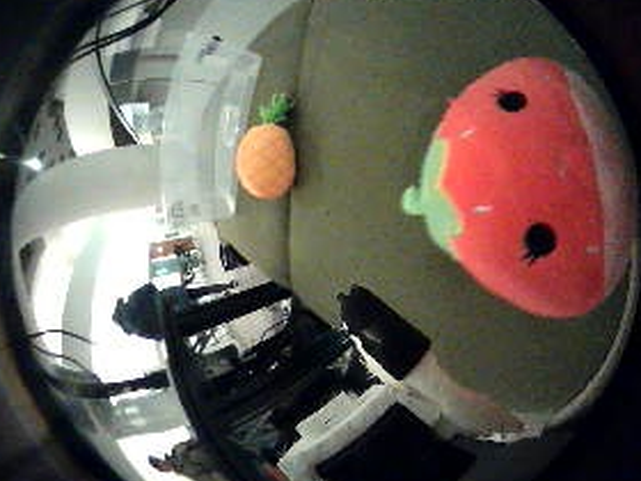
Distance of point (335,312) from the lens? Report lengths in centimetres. ~25.3 cm
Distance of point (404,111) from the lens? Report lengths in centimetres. ~12.8 cm
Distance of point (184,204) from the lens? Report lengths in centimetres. ~31.9 cm
